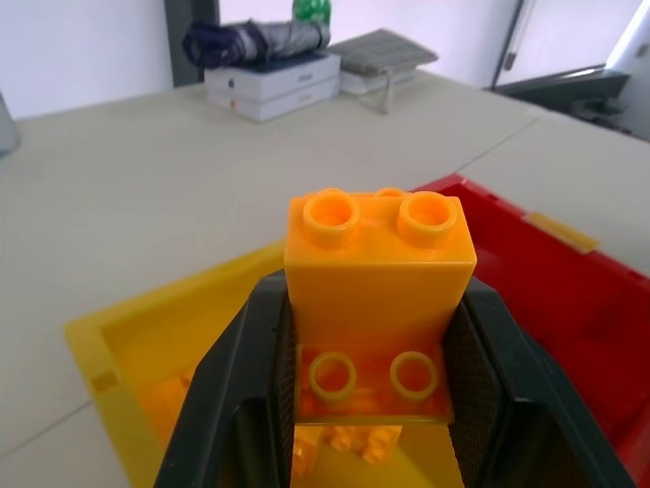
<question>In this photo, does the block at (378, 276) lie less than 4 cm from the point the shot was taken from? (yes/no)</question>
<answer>No</answer>
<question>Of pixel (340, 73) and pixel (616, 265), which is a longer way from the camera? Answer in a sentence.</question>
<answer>Of pixel (340, 73) and pixel (616, 265), the one with the larger depth is pixel (340, 73).</answer>
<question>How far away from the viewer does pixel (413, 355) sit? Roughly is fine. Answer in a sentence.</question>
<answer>The estimated depth of pixel (413, 355) from the camera is 8 cm.</answer>
